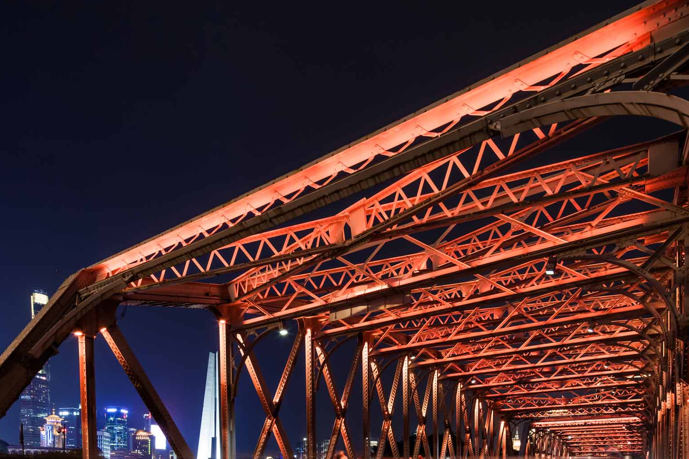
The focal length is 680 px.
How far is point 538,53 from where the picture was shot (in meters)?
11.6

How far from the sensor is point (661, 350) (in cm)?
3345

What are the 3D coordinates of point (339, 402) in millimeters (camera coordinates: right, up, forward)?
(-278, -9045, 35528)

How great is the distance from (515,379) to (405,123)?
4451 centimetres

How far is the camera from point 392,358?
40929 millimetres

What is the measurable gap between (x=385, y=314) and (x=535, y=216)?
11445 millimetres

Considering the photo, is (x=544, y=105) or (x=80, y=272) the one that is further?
(x=80, y=272)

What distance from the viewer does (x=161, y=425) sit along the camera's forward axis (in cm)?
2463

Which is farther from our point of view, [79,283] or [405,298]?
[405,298]

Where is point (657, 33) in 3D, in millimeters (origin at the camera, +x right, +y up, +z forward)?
(4199, 2634, 9468)

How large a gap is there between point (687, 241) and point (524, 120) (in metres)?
9.86

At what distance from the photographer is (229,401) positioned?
27.7 meters

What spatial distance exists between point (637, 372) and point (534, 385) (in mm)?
15662

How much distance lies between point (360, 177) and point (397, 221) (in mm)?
2562

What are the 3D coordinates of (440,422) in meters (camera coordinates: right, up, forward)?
(7.07, -14.36, 50.66)

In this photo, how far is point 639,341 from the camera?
39.4 metres

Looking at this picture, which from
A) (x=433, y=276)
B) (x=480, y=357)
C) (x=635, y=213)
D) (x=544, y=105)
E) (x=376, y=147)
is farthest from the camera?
(x=480, y=357)

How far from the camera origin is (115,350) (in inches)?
955

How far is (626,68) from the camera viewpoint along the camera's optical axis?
31.4 ft

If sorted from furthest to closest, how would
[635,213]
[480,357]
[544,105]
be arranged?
[480,357]
[635,213]
[544,105]

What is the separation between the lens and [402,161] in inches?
508

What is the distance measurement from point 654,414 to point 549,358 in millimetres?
8546
